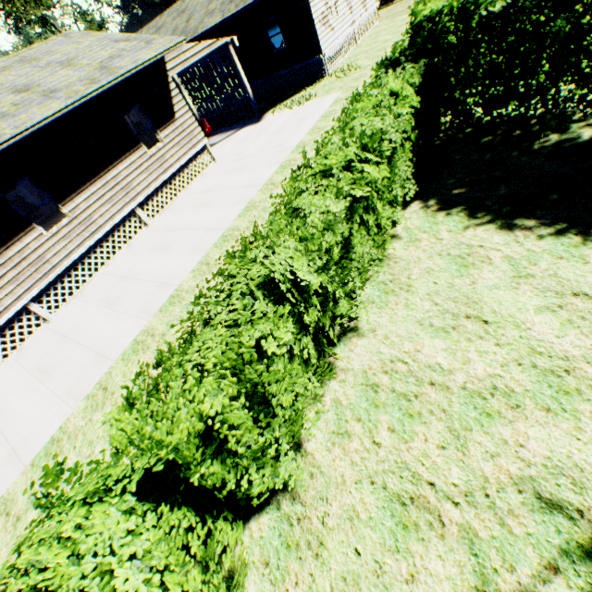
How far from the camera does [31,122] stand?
8328 millimetres

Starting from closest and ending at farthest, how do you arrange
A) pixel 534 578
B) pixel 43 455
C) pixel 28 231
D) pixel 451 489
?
pixel 534 578
pixel 451 489
pixel 43 455
pixel 28 231

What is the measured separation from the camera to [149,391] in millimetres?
3404

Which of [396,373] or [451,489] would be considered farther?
[396,373]

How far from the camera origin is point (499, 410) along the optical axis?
3.62 m

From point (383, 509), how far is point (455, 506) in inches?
30.4

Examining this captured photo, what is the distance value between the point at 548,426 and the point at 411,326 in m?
2.03

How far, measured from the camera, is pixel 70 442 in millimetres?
6062

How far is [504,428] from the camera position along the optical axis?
348 cm

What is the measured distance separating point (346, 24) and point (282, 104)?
7111 millimetres

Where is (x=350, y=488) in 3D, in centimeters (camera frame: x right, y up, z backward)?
(67, -240, -368)

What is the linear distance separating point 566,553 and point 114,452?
428 centimetres

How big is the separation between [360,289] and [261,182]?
7.56m

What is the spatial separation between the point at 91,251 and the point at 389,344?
37.0ft

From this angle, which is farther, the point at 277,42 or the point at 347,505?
the point at 277,42

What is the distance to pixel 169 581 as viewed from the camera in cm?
226

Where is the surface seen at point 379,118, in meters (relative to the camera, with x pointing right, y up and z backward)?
(1.43, 3.03, -5.07)

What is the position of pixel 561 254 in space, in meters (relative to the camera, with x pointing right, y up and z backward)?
(4.14, 0.64, -4.61)

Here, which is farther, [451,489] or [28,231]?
[28,231]

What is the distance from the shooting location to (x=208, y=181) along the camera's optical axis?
44.1 feet

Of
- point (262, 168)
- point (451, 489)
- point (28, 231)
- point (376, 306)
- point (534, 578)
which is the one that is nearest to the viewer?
point (534, 578)

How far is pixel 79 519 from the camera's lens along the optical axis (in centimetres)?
240

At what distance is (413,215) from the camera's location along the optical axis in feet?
21.5
